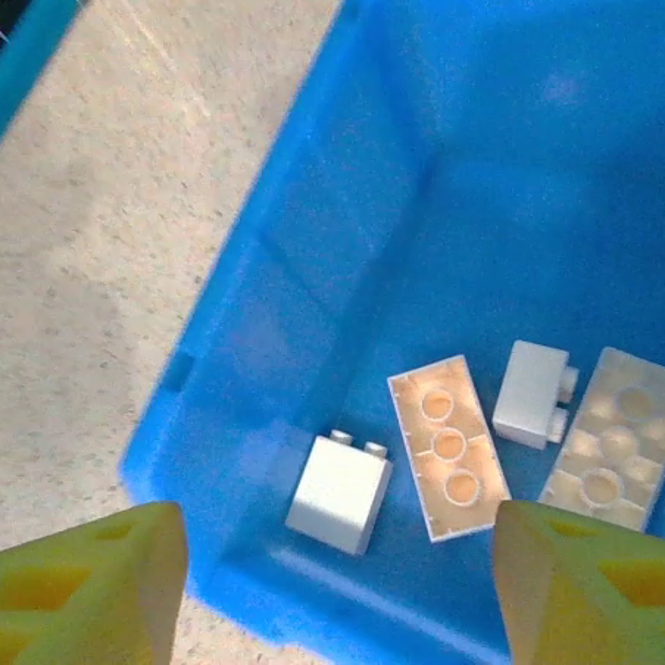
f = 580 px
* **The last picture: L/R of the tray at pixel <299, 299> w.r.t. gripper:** Left.
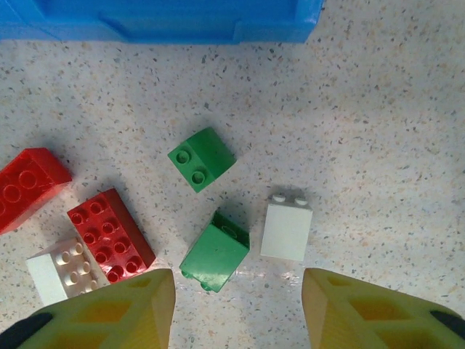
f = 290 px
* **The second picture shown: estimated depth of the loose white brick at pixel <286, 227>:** 198 mm.
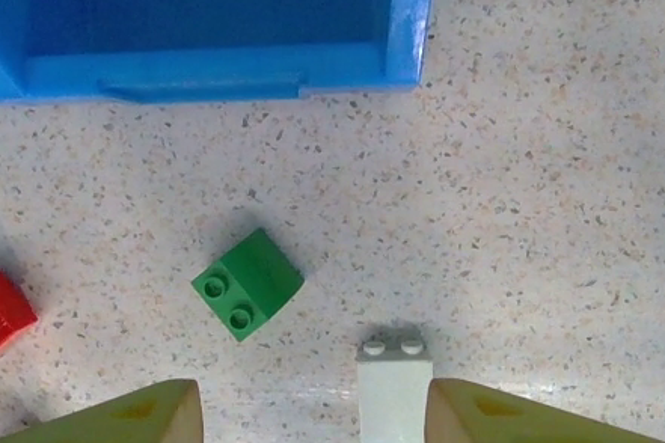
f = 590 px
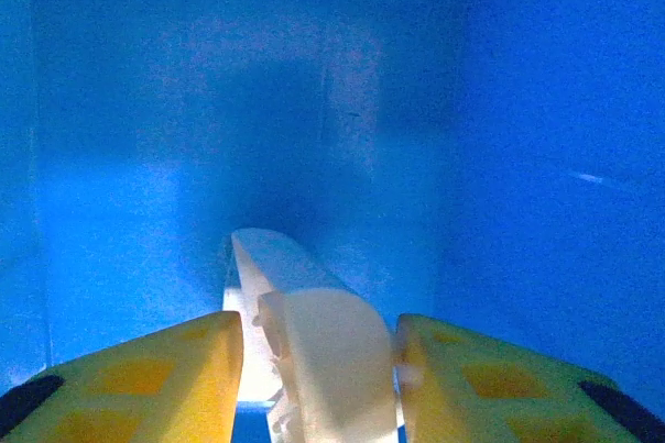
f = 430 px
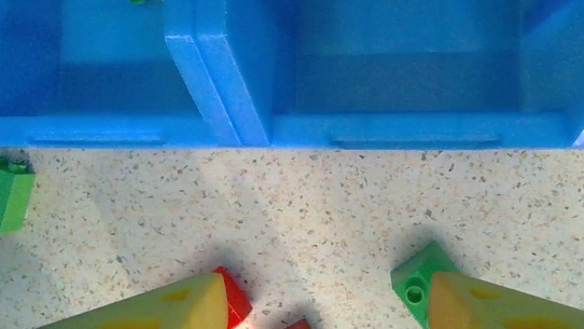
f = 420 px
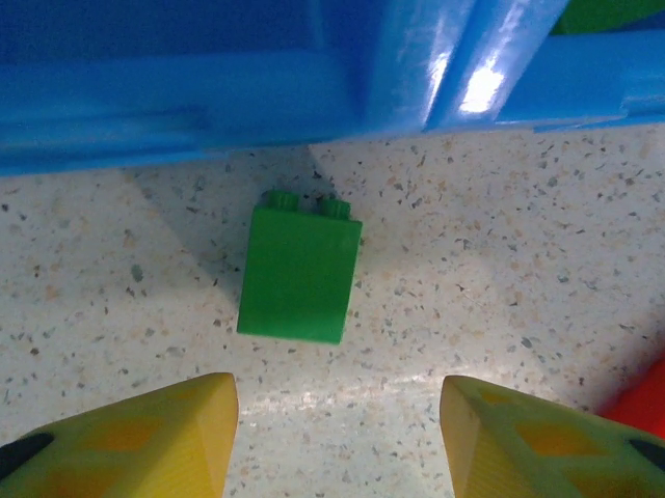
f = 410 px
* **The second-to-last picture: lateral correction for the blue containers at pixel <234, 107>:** Left: 37 mm.
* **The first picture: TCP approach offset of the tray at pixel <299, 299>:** 116 mm.
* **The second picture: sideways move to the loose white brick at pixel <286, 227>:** Right: 35 mm.
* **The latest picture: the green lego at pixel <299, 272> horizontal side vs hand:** Left.
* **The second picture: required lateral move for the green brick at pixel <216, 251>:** Left.
